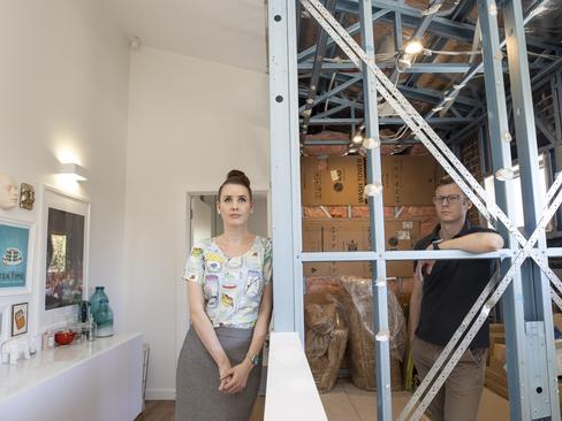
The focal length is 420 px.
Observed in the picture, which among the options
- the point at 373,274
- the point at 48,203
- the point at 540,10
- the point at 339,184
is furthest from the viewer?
the point at 339,184

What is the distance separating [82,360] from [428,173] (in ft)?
12.4

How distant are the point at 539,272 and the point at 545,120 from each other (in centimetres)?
228

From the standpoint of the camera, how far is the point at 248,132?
4105mm

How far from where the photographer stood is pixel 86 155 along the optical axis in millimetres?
3346

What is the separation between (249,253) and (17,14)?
2.16 metres

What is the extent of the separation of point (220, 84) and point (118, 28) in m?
1.04

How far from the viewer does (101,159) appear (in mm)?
3600

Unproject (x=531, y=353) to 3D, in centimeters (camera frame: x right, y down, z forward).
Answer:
(75, 43, 127)

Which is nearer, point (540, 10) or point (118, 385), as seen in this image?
point (540, 10)

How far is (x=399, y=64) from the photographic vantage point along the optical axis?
225 cm

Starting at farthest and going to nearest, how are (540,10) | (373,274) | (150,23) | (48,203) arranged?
(150,23)
(48,203)
(540,10)
(373,274)

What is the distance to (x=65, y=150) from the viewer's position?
3.03m

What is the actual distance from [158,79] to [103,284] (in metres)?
2.04

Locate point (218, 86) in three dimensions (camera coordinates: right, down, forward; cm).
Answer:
(-62, -122, 418)

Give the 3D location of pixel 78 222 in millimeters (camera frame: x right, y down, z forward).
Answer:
(-1519, 91, 3184)

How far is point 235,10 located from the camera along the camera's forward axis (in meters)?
3.21

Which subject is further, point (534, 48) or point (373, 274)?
point (534, 48)

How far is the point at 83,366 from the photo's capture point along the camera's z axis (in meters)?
2.48

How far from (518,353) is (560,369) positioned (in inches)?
52.6

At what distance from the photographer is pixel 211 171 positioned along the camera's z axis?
4.09 metres

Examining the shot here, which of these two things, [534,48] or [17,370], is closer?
[17,370]

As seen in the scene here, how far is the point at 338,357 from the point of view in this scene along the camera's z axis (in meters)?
3.85
